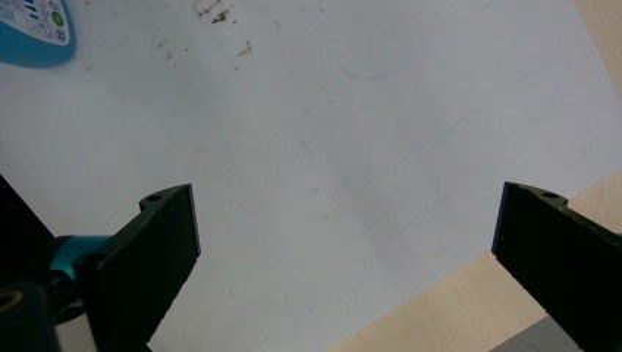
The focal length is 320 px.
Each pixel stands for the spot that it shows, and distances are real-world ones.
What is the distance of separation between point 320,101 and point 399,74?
0.07 meters

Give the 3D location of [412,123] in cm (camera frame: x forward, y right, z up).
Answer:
(28.8, 9.3, 4.6)

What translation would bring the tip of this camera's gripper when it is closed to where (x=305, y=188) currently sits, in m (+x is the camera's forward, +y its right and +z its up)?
(0.181, -0.013, -0.006)

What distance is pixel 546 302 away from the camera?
8.0 cm

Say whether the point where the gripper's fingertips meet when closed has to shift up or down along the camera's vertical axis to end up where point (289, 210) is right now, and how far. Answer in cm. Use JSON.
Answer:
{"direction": "down", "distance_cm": 2.6}

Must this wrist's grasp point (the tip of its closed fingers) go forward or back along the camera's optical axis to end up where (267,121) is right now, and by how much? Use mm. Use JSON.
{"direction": "forward", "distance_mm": 170}

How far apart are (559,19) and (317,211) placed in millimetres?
274

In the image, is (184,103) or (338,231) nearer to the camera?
(184,103)

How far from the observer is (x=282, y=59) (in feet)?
0.90

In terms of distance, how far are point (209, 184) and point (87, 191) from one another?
0.11 meters

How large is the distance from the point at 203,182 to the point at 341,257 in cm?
14.6

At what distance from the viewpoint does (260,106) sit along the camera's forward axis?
0.920 ft

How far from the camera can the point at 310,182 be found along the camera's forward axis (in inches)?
11.51

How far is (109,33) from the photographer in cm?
26.7

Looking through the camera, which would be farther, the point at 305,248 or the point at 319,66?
the point at 305,248

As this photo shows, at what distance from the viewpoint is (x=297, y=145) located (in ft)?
0.94

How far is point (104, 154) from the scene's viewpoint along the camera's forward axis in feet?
0.93

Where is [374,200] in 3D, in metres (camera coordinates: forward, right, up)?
(0.298, 0.060, -0.023)

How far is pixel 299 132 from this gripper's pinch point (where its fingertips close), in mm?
179

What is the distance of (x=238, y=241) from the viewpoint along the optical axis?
0.30 metres

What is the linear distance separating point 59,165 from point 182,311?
0.17 meters

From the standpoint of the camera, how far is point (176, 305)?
306mm

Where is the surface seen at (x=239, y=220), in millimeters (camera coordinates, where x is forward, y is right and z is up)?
(295, -65, -42)

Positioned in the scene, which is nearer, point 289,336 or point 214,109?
point 214,109

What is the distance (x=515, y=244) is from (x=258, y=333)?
0.28 metres
